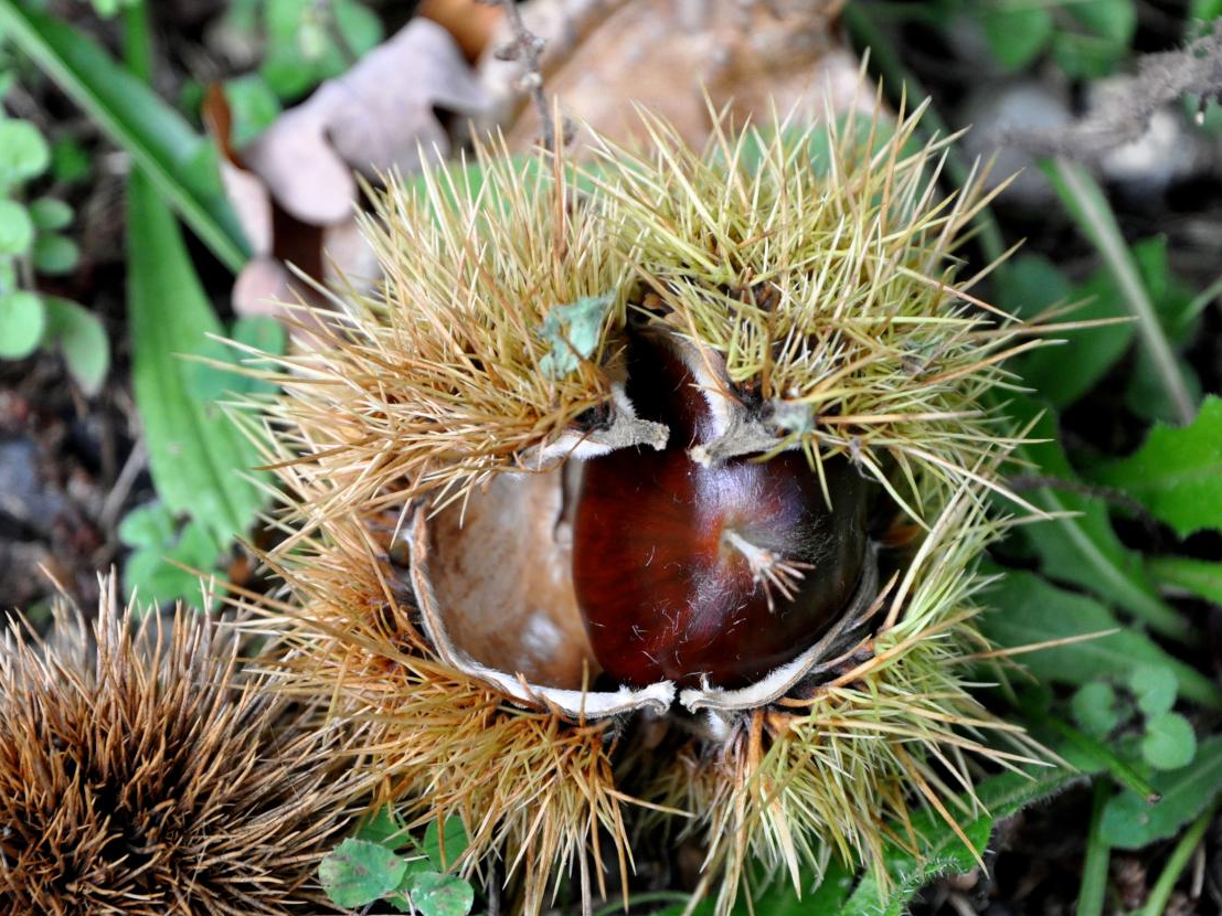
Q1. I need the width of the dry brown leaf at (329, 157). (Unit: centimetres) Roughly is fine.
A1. 3 cm.

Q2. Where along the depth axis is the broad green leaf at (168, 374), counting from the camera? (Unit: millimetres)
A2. 200 mm.

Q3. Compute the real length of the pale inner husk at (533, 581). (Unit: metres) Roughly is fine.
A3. 0.04 m.

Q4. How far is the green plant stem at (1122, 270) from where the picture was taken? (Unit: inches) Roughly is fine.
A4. 8 in.

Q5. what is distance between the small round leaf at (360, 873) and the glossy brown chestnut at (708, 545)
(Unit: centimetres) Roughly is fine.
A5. 4 cm.

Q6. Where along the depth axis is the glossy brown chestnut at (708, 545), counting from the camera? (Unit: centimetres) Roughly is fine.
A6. 16 cm.

